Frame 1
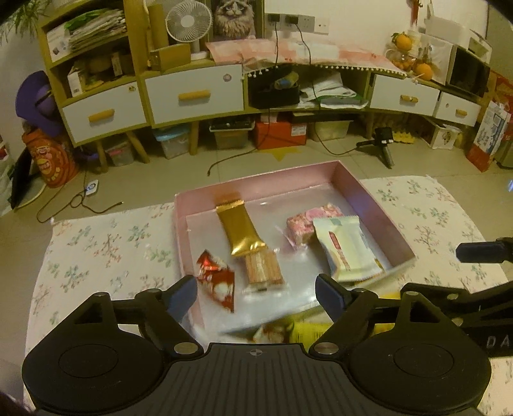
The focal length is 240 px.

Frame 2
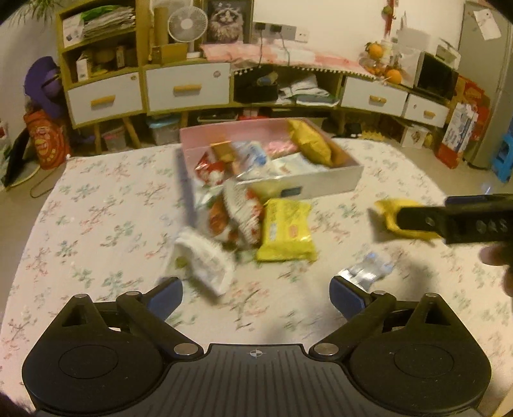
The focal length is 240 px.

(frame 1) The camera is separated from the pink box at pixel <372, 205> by thirty centimetres.
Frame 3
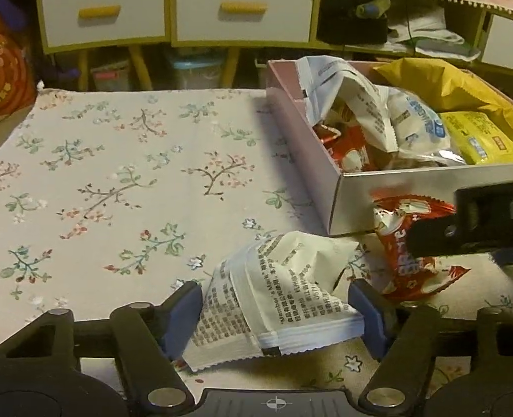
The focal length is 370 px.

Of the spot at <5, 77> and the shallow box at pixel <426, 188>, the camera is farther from the spot at <5, 77>.
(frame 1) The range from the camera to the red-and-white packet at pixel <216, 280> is twenty-four centimetres.
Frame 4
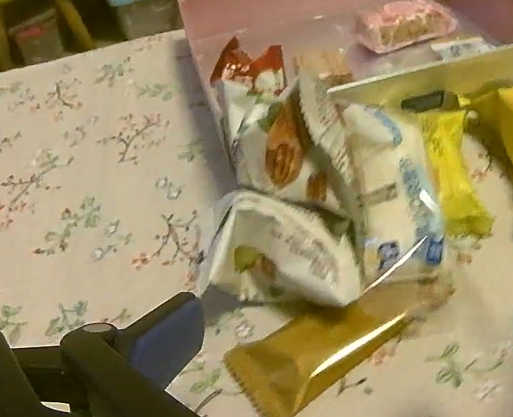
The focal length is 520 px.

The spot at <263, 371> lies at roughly twenty-three centimetres from the camera.
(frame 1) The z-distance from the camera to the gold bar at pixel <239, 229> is thirty centimetres.
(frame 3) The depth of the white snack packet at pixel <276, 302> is fourteen centimetres.
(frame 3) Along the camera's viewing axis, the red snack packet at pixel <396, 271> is nineteen centimetres out.
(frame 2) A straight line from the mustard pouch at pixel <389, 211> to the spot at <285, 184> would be fifteen centimetres long.
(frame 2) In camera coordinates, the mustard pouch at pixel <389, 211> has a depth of twenty-nine centimetres.
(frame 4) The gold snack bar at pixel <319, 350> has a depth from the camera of twenty-three centimetres.
